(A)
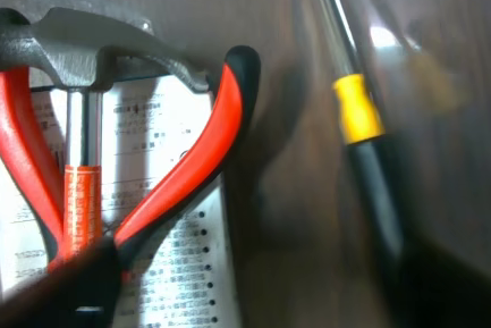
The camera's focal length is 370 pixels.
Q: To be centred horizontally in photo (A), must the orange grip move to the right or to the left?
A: right
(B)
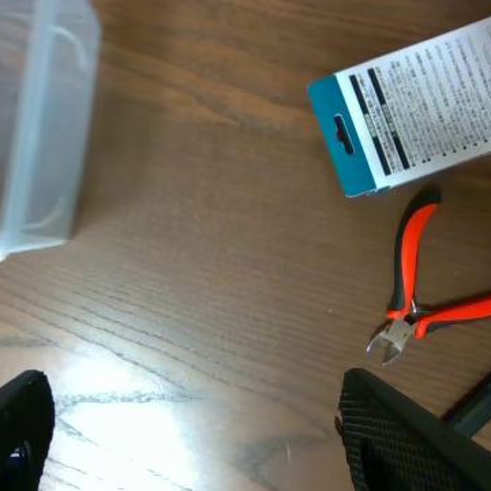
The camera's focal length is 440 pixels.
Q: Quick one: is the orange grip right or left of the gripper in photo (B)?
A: right
